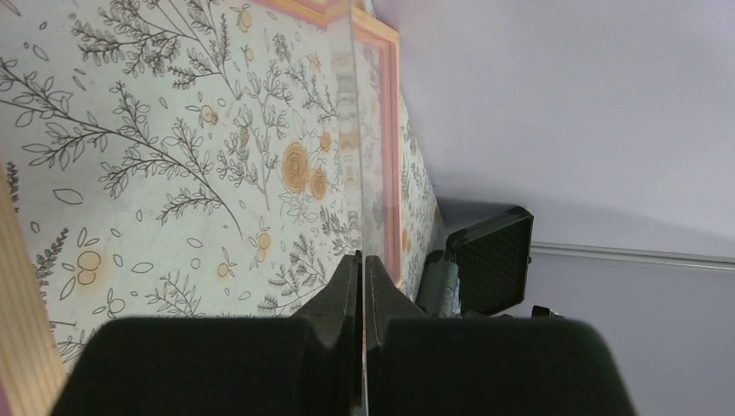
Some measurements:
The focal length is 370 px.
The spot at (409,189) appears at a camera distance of 25.3 in.
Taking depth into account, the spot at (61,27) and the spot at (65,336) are 4.5 in apart.
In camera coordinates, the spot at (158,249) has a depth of 7.0 in.
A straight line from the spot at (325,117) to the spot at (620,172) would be 23.0 in long.
